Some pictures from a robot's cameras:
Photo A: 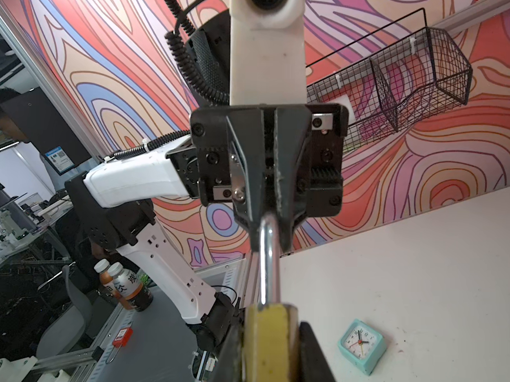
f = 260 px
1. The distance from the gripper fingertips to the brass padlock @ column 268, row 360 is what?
The gap is 29mm.
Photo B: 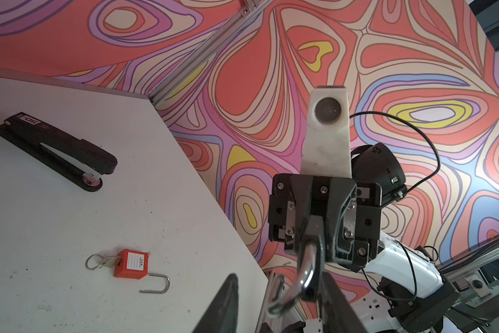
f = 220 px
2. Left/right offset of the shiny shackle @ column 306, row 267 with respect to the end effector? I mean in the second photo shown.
15mm to the right to line up with the shiny shackle @ column 306, row 267.
